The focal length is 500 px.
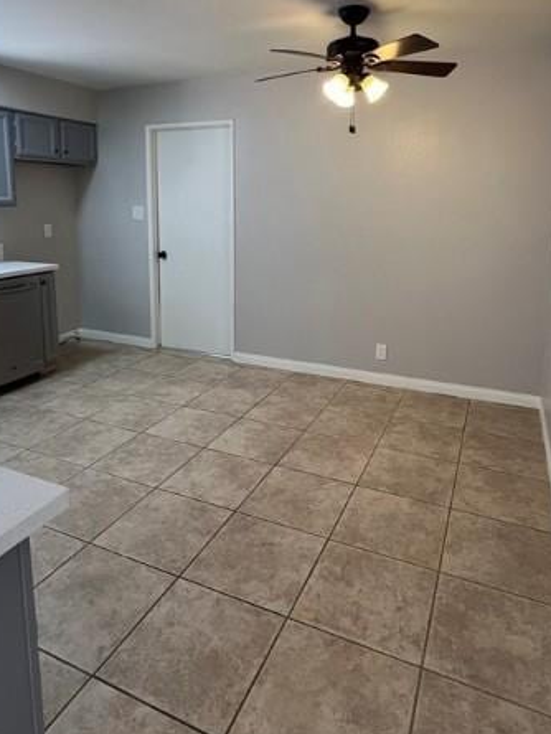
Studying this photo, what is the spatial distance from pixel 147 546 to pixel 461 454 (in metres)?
1.79

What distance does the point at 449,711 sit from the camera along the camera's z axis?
1667 mm

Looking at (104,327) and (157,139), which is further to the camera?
(104,327)

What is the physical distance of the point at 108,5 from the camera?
7.60 ft

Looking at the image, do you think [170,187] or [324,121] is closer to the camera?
[324,121]

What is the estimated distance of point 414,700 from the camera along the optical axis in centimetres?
170

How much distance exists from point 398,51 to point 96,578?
256 cm

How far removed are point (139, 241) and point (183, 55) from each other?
184 cm

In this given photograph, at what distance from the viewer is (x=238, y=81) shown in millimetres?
3701

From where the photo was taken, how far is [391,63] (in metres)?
2.23

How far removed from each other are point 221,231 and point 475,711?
11.6 ft

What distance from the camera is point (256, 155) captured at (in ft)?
12.6

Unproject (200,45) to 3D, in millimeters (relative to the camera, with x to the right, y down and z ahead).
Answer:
(-490, -2105, 2949)

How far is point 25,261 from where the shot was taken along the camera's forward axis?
4.39 m

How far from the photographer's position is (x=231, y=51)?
3.10 m

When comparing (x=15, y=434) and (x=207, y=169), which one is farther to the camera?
(x=207, y=169)

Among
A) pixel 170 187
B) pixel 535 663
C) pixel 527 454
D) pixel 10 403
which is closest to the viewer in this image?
pixel 535 663

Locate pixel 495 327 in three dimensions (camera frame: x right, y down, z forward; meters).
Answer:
(1.54, -0.31, 3.55)

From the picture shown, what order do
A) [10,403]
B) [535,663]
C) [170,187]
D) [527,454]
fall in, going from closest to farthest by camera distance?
[535,663], [527,454], [10,403], [170,187]

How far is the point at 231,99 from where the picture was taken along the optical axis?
3.77m

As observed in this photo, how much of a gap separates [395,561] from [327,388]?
6.03ft

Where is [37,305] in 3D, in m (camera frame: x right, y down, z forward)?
(-1.88, -0.51, 3.90)

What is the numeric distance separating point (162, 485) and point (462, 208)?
8.57 feet
